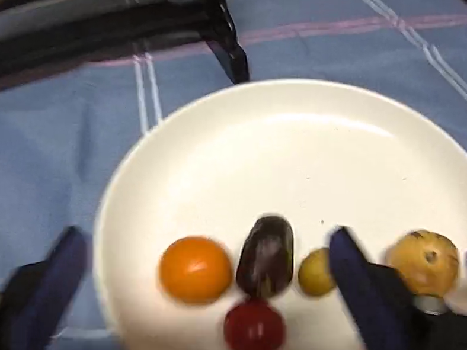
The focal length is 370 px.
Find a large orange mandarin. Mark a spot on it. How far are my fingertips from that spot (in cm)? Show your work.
Where the fingertips would meet: pixel (205, 227), depth: about 13.1 cm
Large orange mandarin: pixel (194, 265), depth: about 16.8 cm
Ahead = object depth - fingertip depth = 16.8 - 13.1 = 3.7 cm
Right of the fingertips: about -0.5 cm
Down from the fingertips: about 3.0 cm
Straight-line distance = sqrt(ahead^2 + right^2 + down^2) = sqrt(3.7^2 + (-0.5)^2 + 3.0^2) = 4.8 cm
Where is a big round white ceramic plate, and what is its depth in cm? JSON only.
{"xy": [316, 153], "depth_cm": 25.9}
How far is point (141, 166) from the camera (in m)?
0.233
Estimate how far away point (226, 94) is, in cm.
27.4
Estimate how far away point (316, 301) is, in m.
0.183
